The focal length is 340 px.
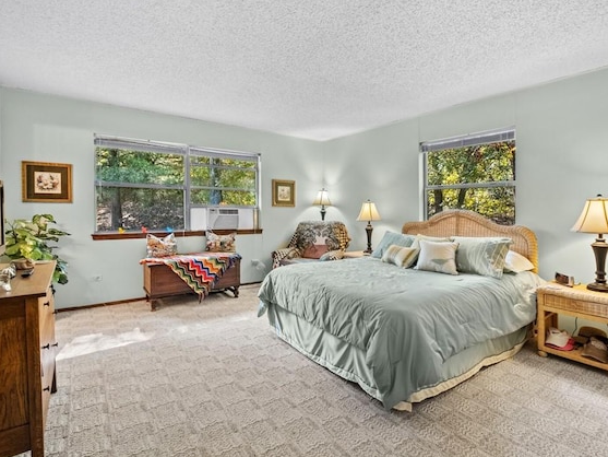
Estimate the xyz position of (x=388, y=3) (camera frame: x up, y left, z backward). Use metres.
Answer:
(1.39, -0.52, -2.12)

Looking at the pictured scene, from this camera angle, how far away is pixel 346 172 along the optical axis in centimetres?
576

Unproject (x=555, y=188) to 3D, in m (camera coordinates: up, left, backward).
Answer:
(0.39, -2.45, -3.39)

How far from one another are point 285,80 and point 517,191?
271 cm

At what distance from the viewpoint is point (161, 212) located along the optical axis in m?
4.68

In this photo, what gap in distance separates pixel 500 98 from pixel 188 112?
12.3 ft

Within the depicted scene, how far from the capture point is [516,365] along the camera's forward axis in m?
2.73

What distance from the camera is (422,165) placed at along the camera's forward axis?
15.2ft

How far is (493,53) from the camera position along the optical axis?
2.78 m

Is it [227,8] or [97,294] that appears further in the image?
[97,294]

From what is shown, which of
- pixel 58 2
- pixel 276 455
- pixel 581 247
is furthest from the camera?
pixel 581 247

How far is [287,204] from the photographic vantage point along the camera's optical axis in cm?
583

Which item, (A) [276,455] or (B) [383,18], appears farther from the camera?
(B) [383,18]

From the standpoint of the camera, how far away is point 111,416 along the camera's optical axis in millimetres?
1996

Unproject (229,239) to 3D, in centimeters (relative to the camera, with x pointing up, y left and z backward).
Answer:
(-17, 110, -497)

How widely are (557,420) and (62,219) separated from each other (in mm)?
4895

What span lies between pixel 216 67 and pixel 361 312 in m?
2.44

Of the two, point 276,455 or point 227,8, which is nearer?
point 276,455

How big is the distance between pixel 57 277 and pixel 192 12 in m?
2.78

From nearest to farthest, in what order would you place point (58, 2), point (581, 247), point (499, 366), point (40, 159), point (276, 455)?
point (276, 455) < point (58, 2) < point (499, 366) < point (581, 247) < point (40, 159)

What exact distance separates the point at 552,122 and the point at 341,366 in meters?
3.11

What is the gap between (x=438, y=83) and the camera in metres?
3.43

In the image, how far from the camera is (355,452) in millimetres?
1732
